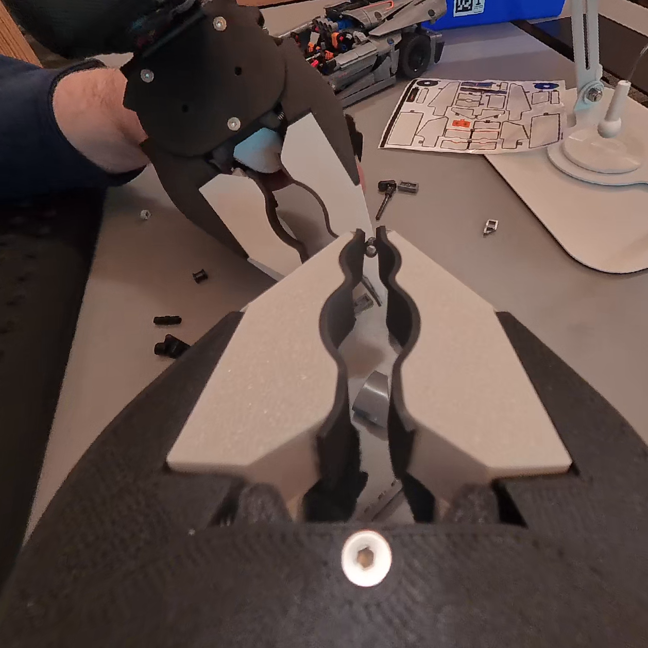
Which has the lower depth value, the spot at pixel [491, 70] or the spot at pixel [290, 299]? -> The spot at pixel [290, 299].
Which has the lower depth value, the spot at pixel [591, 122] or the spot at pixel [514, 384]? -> The spot at pixel [514, 384].
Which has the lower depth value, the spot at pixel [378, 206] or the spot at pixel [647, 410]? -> The spot at pixel [647, 410].
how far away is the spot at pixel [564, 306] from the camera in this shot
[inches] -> 9.3 in.
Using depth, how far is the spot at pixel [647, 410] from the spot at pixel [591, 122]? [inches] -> 10.6 in.
